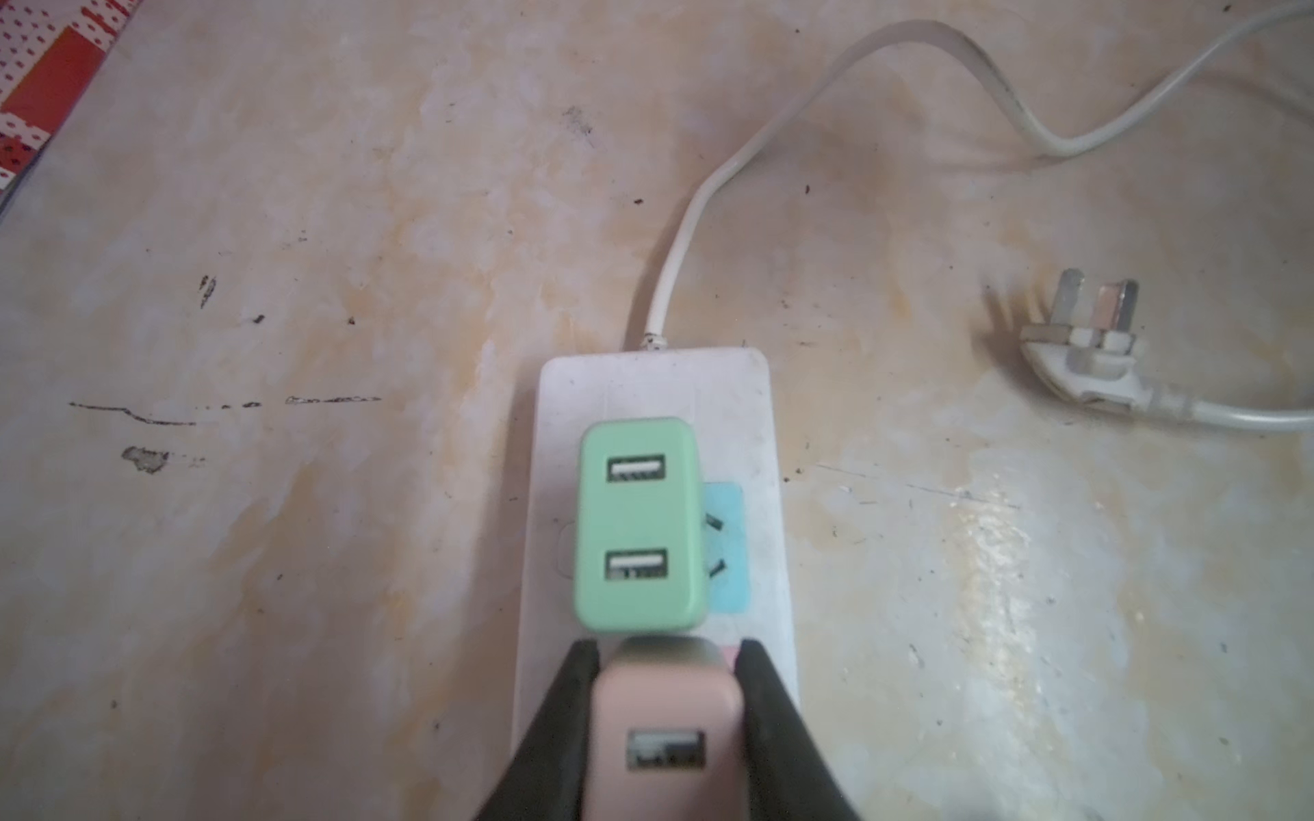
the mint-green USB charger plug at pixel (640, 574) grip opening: 2.5 centimeters.
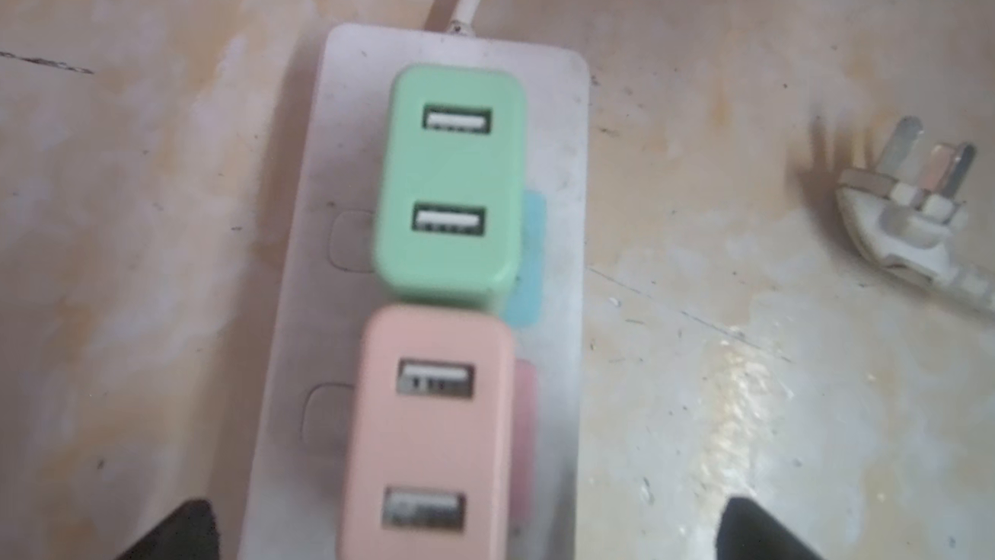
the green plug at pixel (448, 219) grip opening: 2.4 centimeters.
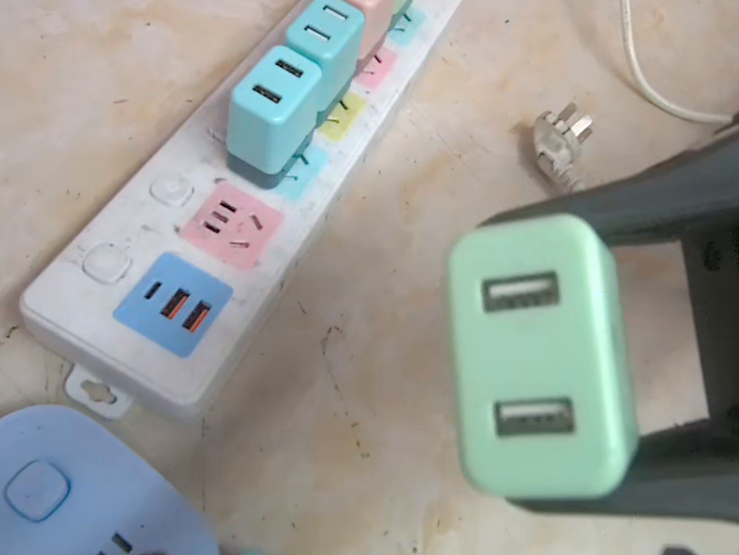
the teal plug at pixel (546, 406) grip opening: 2.6 centimeters.
